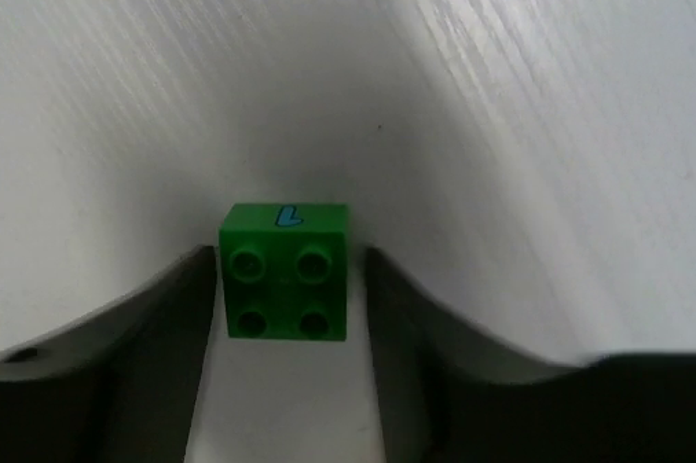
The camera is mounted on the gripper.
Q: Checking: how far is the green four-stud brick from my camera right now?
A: The depth of the green four-stud brick is 13.6 cm.
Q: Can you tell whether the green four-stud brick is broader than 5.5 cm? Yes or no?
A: No.
